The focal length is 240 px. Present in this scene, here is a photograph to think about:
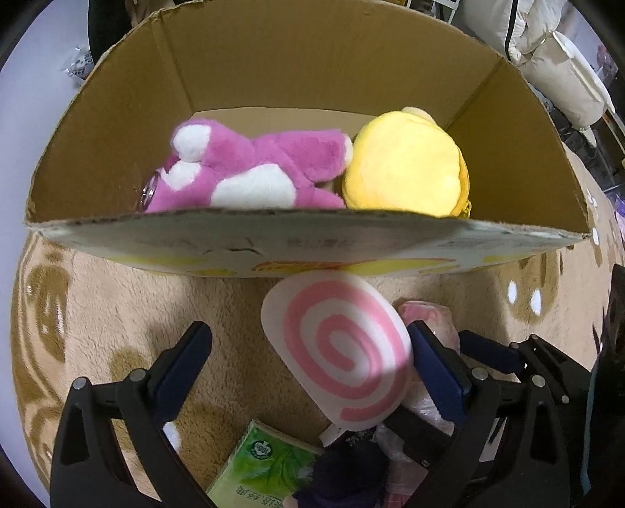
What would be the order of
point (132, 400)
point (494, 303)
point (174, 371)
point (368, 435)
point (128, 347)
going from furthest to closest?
1. point (494, 303)
2. point (128, 347)
3. point (368, 435)
4. point (174, 371)
5. point (132, 400)

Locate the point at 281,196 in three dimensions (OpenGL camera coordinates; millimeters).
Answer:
(-14, 29, -117)

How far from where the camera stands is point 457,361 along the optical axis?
71 mm

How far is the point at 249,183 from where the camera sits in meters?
0.109

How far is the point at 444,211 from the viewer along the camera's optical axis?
12.0 cm

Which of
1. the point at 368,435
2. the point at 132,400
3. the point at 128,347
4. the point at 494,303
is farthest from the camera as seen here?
the point at 494,303

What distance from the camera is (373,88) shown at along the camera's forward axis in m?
0.148

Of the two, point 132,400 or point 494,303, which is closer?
point 132,400

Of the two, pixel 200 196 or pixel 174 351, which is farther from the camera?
pixel 200 196

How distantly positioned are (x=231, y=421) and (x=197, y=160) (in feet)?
0.487

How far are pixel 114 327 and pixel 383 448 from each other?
0.613ft

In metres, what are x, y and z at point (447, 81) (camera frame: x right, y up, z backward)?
(0.107, 0.134, -0.127)

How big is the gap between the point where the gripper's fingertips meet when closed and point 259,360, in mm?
42

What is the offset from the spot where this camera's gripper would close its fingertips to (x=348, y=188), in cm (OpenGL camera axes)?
(2.3, 7.3, -0.2)

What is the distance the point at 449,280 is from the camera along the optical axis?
0.158 meters

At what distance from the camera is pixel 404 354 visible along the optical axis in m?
0.093

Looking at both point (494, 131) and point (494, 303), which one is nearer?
point (494, 131)

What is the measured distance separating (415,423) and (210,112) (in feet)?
0.826

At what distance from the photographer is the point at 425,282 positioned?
0.510 ft

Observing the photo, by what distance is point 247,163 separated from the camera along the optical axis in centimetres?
10.7

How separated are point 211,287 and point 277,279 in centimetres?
4.2

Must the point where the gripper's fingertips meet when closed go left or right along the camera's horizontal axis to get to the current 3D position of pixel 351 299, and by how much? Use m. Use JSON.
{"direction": "right", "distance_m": 0.018}

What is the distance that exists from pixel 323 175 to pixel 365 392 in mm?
107

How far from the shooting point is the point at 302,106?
6.77 inches

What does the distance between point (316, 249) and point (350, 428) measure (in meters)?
0.082

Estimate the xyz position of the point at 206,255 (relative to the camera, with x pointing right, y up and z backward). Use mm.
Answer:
(-33, 0, -72)

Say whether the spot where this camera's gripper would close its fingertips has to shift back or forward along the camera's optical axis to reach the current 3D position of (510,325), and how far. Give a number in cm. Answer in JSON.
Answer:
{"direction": "forward", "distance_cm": 2.2}
